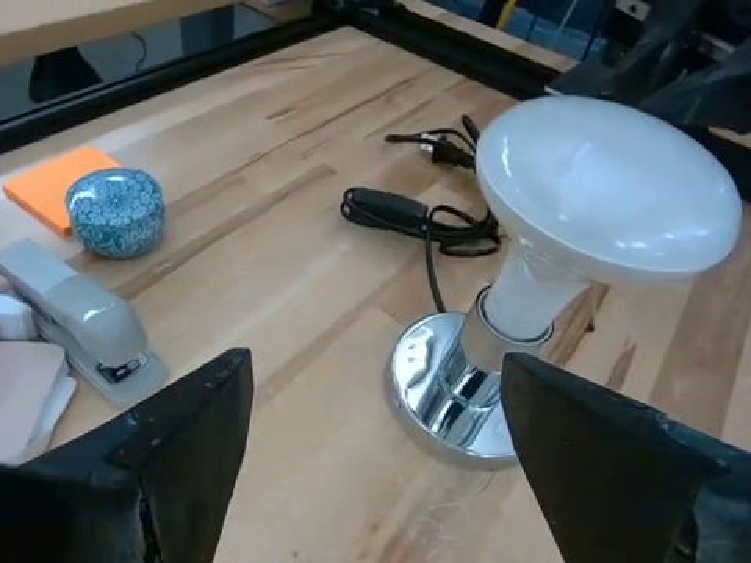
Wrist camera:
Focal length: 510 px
**Would a robot that believes the grey stapler at pixel 69,313 is further right than the round shiny socket at pixel 448,390 in this view be mistaken?**
yes

**If we cropped this photo down to only its left half, would the grey stapler at pixel 69,313 still be in it?**
yes

**Suppose the round shiny socket at pixel 448,390 were carried across to the other side of the gripper. Would the gripper then be to the right of it, as the camera sees it?**
yes

